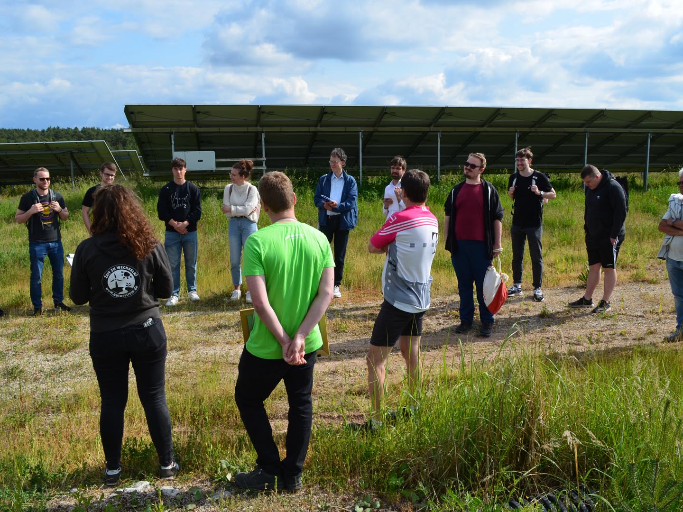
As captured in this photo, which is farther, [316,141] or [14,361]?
[316,141]

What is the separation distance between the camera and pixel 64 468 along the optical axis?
3875mm

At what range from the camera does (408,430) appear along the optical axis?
3.79 meters

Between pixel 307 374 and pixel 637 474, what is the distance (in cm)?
193

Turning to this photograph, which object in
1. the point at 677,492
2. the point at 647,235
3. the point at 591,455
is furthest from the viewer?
the point at 647,235

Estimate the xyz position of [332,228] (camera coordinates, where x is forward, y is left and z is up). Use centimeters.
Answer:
(880, 13, 42)

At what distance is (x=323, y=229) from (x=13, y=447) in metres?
5.37

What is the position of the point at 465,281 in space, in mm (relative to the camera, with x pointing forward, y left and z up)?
(7134, -1557, -324)

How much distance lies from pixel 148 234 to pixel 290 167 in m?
14.4

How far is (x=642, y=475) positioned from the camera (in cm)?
316

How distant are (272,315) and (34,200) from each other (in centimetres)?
670

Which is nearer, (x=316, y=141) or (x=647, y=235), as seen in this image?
(x=647, y=235)

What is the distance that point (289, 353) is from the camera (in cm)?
334

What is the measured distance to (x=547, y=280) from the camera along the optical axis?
1033cm

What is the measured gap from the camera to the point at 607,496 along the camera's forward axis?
10.5 feet

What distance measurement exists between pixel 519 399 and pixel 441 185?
13.4 metres

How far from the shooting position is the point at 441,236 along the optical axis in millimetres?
12543

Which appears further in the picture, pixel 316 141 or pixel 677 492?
pixel 316 141

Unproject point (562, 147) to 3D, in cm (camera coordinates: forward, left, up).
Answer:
(1952, -762, 375)

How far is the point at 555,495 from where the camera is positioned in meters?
3.27

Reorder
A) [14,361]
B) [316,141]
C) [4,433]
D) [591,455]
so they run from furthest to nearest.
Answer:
1. [316,141]
2. [14,361]
3. [4,433]
4. [591,455]

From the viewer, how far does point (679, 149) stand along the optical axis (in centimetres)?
2070

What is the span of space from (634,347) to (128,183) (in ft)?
45.4
